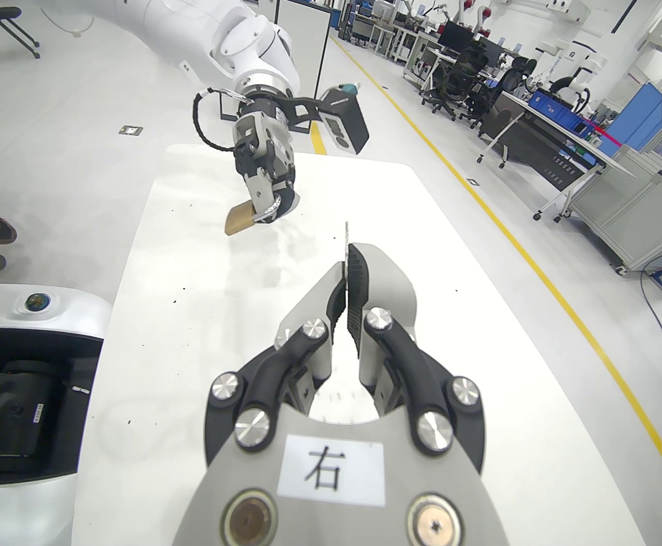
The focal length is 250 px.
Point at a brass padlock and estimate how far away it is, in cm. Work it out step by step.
Position in the image: (238, 218)
Edges: (224, 224), (254, 211)
Apparent size = sqrt((254 - 224)^2 + (224 - 211)^2) = 33 px
Physical size: about 3.7 cm
Distance = focal length * physical size / apparent size = 250 * 3.7 / 33 = 28.0 cm
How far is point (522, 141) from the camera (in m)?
2.682
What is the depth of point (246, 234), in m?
0.401
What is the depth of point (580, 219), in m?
2.761
